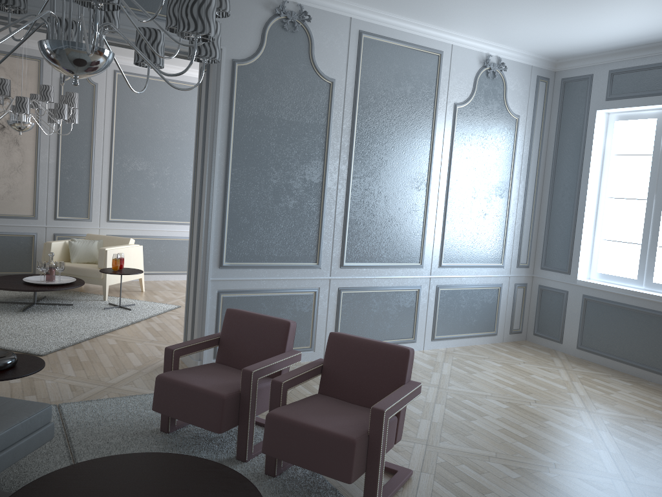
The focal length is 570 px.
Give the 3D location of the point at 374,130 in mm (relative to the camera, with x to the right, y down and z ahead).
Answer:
(348, -861, 4571)

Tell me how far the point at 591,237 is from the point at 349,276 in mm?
2421

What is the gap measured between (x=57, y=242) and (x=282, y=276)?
10.8ft

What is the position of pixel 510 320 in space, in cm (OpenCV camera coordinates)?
(176, 80, 563)

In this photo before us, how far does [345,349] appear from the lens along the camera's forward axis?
9.41 ft

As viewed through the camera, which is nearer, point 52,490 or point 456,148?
point 52,490

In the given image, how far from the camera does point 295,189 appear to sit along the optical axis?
4.27 m

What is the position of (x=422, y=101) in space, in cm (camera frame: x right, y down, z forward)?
(76, -114, 478)

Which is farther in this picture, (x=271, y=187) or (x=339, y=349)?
(x=271, y=187)

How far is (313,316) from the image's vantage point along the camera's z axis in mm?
4477

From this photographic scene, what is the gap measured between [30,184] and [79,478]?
540 cm

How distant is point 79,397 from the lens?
343 centimetres

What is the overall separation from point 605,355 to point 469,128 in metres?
2.32

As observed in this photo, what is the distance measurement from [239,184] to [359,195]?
102 centimetres

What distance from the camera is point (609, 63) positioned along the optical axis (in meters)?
5.08

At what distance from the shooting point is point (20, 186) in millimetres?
6550

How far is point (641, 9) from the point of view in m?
3.92

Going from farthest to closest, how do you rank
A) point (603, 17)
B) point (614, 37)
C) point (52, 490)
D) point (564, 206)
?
point (564, 206), point (614, 37), point (603, 17), point (52, 490)

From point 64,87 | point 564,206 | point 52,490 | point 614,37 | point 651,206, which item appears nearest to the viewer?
point 52,490

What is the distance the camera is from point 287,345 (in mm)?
3084

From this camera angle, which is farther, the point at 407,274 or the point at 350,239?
the point at 407,274

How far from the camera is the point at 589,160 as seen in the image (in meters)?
5.22

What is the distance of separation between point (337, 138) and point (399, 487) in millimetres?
2619
